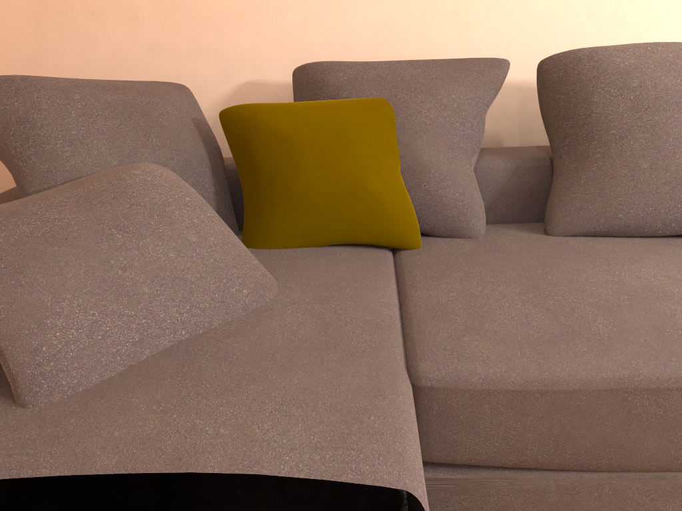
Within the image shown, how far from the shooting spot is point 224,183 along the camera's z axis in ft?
6.57

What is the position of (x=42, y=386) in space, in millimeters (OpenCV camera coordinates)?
(-527, 232, 1045)

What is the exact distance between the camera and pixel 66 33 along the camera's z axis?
2349 mm

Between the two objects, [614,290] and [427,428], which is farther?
[614,290]

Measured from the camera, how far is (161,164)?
1755mm

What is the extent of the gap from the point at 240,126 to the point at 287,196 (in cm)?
28

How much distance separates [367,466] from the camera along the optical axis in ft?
2.96

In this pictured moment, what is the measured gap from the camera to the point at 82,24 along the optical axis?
2.33m

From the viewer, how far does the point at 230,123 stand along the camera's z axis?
1860 millimetres

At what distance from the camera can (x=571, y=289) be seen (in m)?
1.41

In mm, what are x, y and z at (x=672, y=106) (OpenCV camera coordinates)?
(966, -434, 1721)

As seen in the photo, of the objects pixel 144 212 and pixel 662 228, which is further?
pixel 662 228

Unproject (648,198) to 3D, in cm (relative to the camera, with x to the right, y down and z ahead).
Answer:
(90, -17, 174)

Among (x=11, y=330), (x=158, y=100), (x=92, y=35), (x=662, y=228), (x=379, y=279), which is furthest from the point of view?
(x=92, y=35)

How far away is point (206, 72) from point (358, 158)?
3.13 ft

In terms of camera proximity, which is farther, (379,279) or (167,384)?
(379,279)

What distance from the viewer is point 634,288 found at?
55.0 inches

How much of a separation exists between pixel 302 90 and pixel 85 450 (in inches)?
59.7

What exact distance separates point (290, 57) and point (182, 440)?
1.78 m

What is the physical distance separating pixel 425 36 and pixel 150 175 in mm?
1336

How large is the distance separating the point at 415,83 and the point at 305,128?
428mm

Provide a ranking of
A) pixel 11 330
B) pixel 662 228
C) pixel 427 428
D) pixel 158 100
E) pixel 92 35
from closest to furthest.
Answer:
pixel 11 330
pixel 427 428
pixel 662 228
pixel 158 100
pixel 92 35

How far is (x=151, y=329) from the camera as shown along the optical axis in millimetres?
1199
